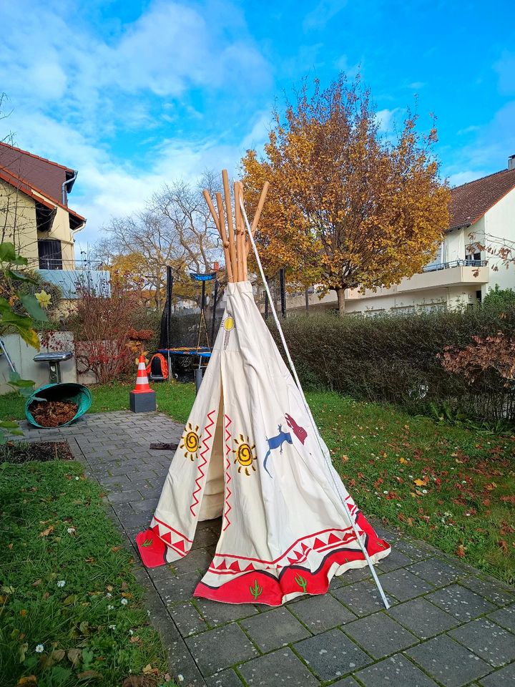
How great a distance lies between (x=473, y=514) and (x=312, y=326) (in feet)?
20.4

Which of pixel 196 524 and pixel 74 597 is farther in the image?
pixel 196 524

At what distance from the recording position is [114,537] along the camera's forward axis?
3.50 metres

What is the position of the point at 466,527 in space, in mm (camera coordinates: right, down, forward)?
(1684, 1488, 3615)

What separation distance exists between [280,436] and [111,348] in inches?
389

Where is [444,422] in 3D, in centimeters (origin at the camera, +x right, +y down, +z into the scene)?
(280, 118, 670)

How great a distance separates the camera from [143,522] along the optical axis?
382cm

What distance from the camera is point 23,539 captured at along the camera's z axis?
3383 mm

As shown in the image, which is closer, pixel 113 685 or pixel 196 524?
pixel 113 685

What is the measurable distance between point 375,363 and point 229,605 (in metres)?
6.05

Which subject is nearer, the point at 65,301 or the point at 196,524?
the point at 196,524

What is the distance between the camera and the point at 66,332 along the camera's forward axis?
11719 millimetres

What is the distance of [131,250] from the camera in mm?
32156

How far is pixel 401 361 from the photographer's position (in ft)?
24.8

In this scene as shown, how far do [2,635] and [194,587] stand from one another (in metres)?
1.09

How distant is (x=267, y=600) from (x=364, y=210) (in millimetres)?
13610

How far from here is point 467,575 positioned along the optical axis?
295 cm

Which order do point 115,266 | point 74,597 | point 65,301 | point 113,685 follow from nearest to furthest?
point 113,685, point 74,597, point 65,301, point 115,266

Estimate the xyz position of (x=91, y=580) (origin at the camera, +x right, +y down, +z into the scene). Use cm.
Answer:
(-108, 154, 292)

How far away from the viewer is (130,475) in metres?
5.04

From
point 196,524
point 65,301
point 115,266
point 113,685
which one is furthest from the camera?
point 115,266

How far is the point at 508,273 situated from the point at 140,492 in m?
24.5

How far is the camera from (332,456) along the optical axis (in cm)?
551
